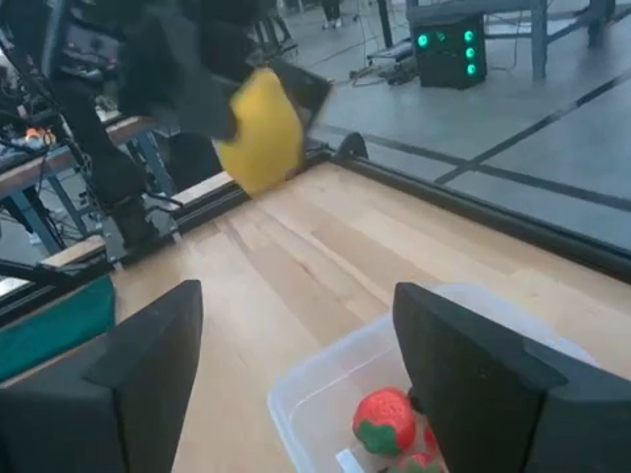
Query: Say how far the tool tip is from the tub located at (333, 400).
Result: 23.3 centimeters
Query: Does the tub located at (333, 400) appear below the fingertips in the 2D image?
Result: yes
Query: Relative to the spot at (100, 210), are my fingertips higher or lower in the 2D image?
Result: lower
